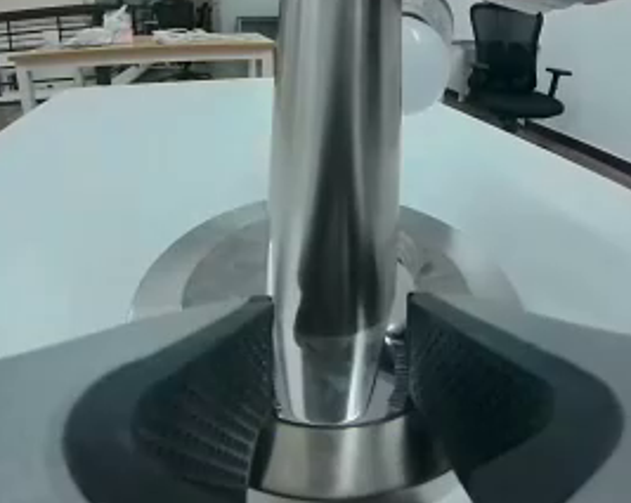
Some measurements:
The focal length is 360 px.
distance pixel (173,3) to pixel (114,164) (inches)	149.6
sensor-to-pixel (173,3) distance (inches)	115.3
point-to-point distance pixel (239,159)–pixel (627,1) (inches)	110.0
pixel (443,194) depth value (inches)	10.1
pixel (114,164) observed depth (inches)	11.8
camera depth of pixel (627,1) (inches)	56.8
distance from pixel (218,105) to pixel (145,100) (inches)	4.9
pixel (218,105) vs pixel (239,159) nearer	pixel (239,159)
